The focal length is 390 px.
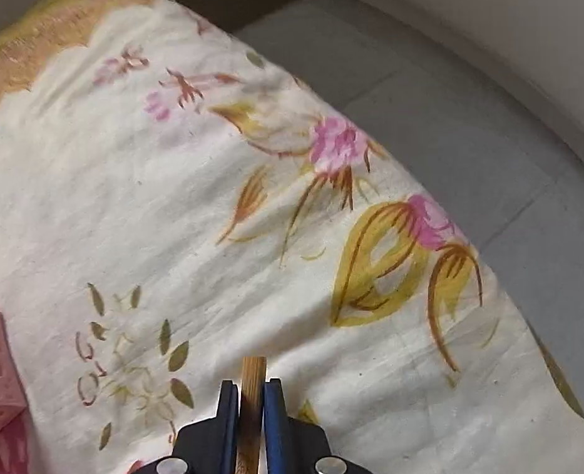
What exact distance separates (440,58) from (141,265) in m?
0.63

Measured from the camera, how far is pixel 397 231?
144mm

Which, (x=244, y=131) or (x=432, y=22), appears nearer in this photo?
(x=244, y=131)

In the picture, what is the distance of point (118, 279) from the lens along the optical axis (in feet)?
0.53

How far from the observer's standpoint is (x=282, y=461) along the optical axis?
0.247 feet

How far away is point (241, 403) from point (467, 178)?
0.48 m

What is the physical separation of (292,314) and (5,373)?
14.8cm

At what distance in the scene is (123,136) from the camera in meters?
0.20

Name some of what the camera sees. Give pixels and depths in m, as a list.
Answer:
- flowered cloth (196, 187): 0.171 m

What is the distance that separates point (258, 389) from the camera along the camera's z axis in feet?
0.38

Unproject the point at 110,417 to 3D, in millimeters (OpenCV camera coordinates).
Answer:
(-76, 74, 136)

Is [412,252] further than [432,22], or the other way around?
[432,22]

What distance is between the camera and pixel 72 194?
0.622 feet

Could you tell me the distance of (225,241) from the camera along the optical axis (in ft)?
0.51

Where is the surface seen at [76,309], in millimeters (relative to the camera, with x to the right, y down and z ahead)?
(-102, 32, 160)

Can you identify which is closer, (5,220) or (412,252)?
(412,252)

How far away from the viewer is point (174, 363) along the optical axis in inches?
5.53

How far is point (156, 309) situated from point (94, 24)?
26.6cm
